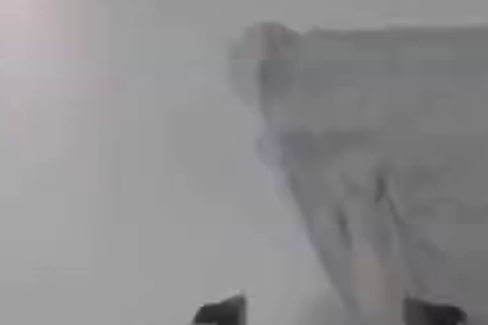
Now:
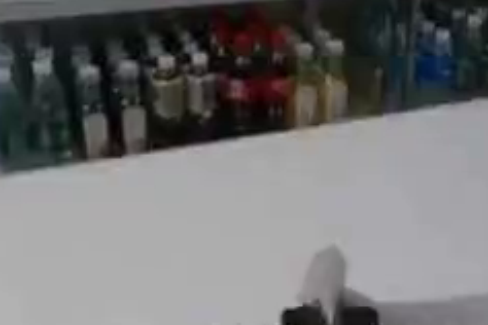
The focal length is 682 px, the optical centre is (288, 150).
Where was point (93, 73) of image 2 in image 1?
out of view
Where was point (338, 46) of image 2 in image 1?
out of view
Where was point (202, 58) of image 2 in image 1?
out of view
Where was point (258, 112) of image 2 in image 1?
out of view
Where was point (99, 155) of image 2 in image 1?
out of view
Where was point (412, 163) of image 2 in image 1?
out of view
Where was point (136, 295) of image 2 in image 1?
out of view
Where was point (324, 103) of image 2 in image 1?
out of view
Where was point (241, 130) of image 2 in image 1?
out of view
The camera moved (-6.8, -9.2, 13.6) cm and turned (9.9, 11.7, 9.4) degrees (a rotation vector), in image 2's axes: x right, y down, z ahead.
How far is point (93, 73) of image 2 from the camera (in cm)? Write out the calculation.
In image 1: out of view, so can't triangulate
Depth ≈ 125.5 cm
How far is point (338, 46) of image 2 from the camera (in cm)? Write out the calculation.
In image 1: out of view, so can't triangulate
Depth ≈ 142.8 cm
